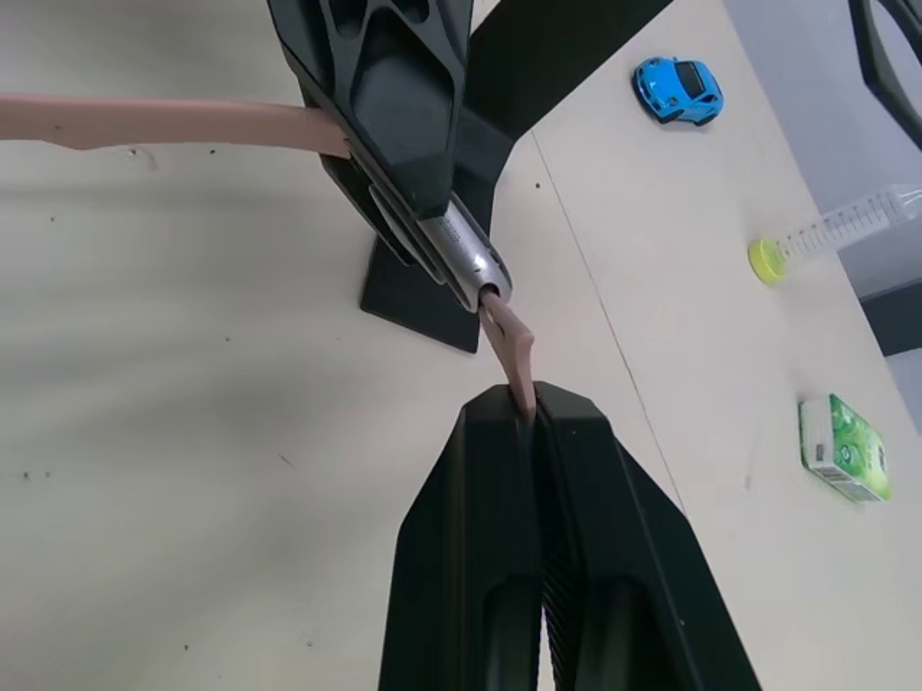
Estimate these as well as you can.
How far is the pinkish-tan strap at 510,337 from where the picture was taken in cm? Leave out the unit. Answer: 8.4
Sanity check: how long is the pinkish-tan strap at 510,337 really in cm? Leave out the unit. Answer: 1.8
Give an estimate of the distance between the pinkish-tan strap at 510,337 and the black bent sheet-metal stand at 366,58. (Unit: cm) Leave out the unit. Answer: 4.6
